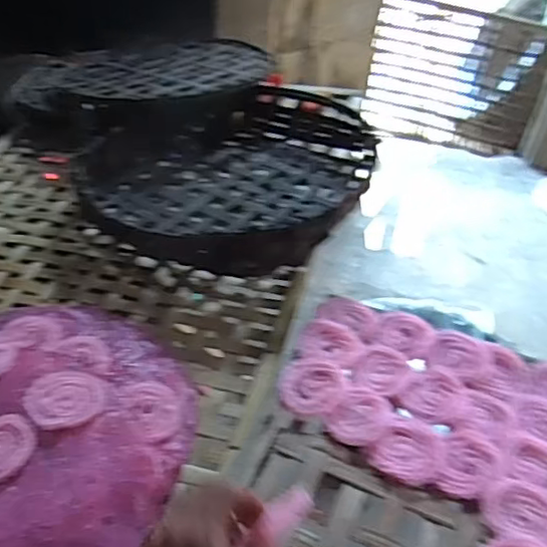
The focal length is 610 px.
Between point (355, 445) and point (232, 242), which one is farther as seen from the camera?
point (232, 242)

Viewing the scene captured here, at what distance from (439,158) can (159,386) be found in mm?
2171

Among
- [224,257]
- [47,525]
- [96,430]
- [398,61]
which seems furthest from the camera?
[398,61]

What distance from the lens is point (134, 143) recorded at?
993 millimetres

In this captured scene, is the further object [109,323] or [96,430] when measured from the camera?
[109,323]

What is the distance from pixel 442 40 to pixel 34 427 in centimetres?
232.4

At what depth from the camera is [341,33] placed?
2.241 metres

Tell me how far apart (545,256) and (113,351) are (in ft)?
5.841

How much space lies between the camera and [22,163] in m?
0.991

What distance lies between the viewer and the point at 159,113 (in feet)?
3.282

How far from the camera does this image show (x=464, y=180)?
2580 millimetres

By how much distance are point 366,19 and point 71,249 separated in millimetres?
1830

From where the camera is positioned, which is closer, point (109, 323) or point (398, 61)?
point (109, 323)

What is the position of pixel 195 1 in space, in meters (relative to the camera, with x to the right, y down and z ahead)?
(-0.308, -1.034, 2.373)

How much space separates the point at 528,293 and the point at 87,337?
1.726 m

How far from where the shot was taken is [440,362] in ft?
2.336

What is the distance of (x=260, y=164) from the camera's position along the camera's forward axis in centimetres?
102.1

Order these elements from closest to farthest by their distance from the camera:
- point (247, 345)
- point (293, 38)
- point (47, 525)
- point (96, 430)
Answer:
point (47, 525), point (96, 430), point (247, 345), point (293, 38)

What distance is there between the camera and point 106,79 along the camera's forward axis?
1081mm

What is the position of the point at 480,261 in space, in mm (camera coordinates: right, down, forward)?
(675, -34, 2124)

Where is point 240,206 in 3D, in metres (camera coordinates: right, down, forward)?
(-0.052, -0.098, 0.909)

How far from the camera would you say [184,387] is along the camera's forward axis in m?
0.659

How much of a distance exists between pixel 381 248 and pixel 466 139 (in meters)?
0.773
